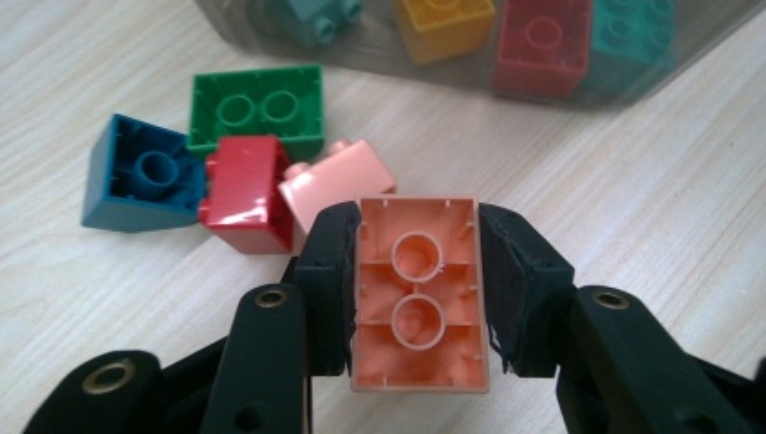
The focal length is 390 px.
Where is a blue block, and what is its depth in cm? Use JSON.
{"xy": [140, 178], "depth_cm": 13.3}
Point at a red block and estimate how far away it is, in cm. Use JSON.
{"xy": [246, 194], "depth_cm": 12.1}
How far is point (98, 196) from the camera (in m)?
0.12
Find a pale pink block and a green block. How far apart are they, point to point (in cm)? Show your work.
Pale pink block: pixel (338, 185), depth ≈ 12.2 cm
Green block: pixel (257, 109), depth ≈ 15.0 cm
Difference in the image plane ≈ 4.7 cm
Depth difference = 15.0 − 12.2 = 2.8 cm
Total distance = √(difference in the image plane² + depth difference²) = √(4.7² + 2.8²) = 5.5 cm
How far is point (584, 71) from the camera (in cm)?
14.0
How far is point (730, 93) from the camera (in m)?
0.17
